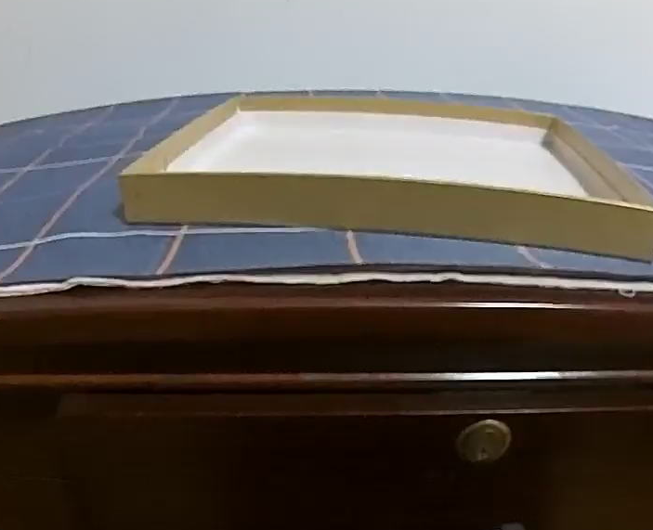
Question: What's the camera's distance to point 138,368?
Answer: 0.266 m

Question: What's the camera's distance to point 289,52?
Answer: 0.696 m

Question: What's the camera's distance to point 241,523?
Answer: 0.302 m

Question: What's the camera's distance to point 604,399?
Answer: 0.271 m

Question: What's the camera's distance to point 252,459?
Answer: 0.279 m

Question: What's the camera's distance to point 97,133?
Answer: 0.535 m

